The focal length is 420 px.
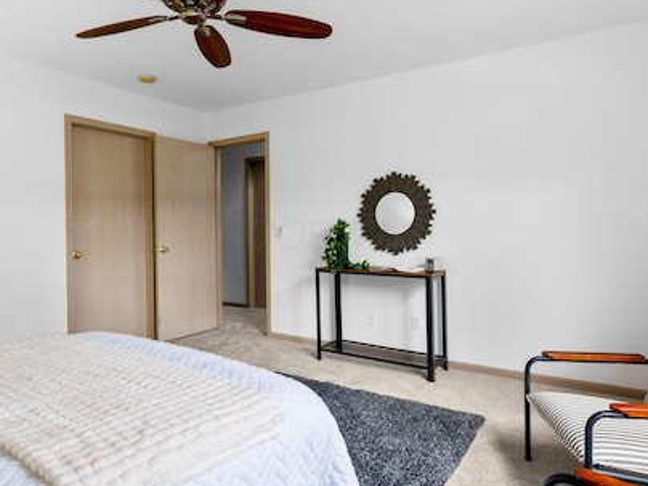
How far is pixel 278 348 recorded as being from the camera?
3.95 metres

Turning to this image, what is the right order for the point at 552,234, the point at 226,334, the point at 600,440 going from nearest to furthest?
the point at 600,440
the point at 552,234
the point at 226,334

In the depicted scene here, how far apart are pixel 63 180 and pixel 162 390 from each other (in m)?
2.77

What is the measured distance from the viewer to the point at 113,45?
2884 millimetres

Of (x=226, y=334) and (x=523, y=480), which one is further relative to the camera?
(x=226, y=334)

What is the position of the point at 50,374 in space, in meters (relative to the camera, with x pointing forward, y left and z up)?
(1.48, 0.96, -0.46)

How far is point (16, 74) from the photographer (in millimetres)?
3102

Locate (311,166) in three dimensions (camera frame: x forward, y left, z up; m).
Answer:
(4.00, 0.12, 0.74)

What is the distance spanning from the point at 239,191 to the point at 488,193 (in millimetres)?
3729

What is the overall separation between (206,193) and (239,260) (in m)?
1.70

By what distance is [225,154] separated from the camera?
5952 mm

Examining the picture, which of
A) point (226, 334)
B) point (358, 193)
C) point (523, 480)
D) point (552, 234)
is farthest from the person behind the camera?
point (226, 334)

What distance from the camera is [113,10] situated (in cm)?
239

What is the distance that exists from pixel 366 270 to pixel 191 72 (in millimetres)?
2154

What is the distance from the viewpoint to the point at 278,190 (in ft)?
13.8

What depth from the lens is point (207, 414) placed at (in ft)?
3.88

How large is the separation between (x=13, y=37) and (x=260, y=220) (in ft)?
11.8

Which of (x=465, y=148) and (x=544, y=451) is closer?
(x=544, y=451)

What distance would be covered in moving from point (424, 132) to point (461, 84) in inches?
17.5

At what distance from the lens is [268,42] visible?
2880 millimetres

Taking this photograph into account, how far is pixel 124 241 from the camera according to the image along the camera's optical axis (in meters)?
3.97

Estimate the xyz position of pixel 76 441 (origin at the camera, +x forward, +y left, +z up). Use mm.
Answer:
(1019, 592, -473)

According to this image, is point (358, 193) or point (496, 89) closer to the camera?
point (496, 89)
